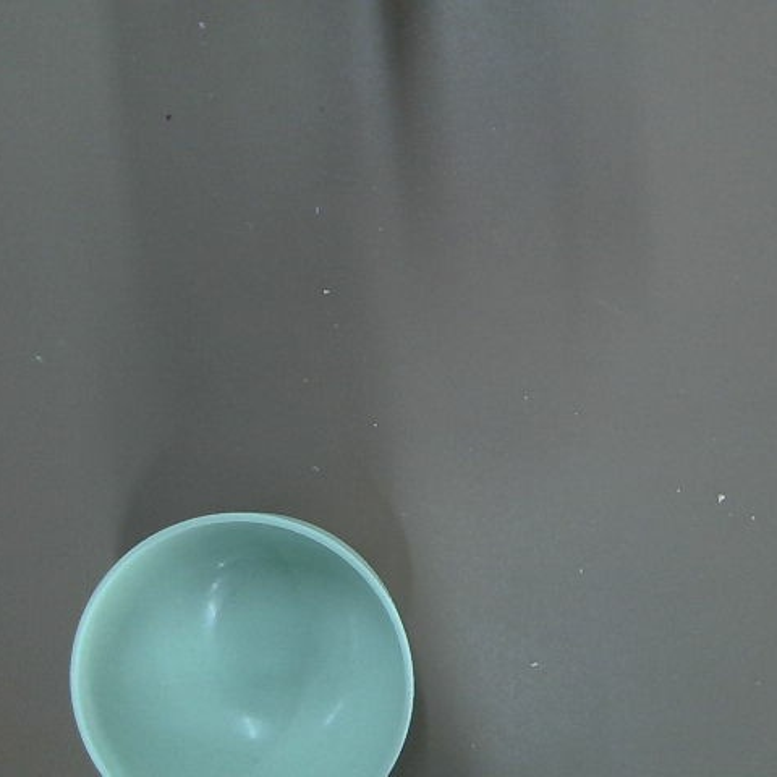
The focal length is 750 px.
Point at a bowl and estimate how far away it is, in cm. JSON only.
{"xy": [240, 648], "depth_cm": 34.4}
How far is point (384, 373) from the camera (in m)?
0.342
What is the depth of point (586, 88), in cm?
33.4
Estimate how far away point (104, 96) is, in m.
0.337
